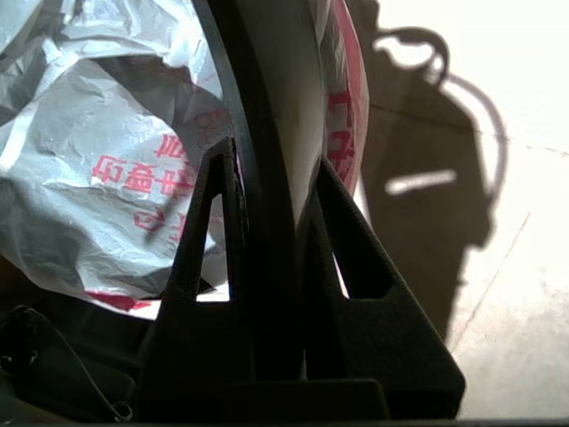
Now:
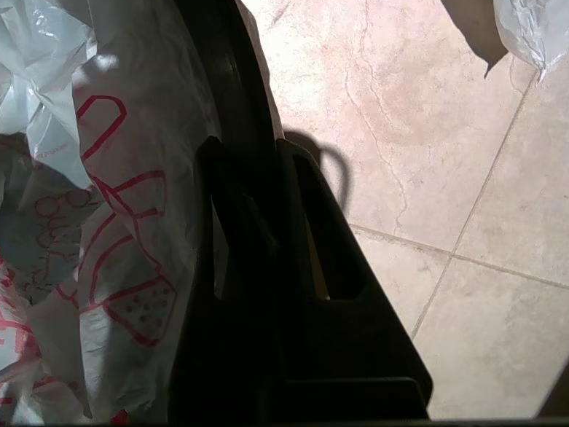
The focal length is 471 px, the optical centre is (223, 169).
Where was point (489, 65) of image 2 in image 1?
out of view
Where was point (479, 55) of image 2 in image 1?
out of view
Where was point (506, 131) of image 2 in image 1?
out of view
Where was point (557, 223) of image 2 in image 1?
out of view
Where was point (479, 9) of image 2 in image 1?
out of view
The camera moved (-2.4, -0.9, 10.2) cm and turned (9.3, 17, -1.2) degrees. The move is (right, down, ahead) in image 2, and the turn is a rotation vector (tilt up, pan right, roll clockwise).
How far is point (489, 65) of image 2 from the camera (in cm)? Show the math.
Same point in image 1: out of view, so can't triangulate
Depth ≈ 39.5 cm
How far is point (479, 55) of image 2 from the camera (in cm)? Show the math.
Same point in image 1: out of view, so can't triangulate
Depth ≈ 39.2 cm
